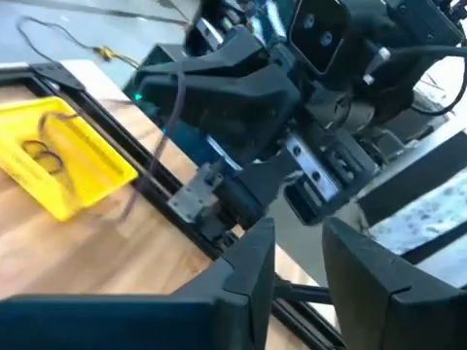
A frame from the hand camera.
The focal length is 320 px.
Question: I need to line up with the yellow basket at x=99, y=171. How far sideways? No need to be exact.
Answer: Left 0.27 m

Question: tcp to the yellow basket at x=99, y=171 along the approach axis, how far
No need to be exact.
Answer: About 0.34 m

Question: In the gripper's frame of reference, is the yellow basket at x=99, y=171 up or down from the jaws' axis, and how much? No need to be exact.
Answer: Down 0.09 m

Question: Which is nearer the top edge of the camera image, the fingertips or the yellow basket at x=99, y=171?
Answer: The yellow basket at x=99, y=171

